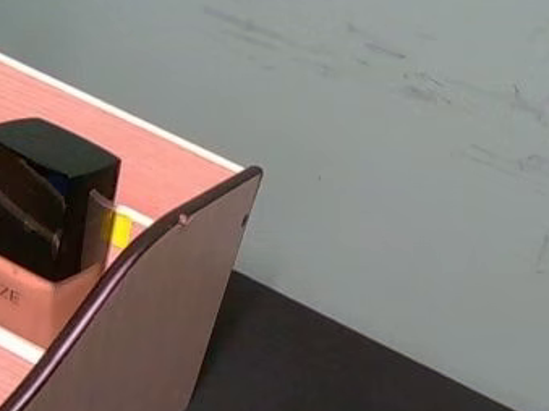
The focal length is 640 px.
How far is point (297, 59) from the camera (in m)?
0.412
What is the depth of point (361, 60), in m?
0.400
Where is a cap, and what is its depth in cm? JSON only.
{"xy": [44, 182], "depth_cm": 19.2}
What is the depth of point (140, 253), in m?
0.193
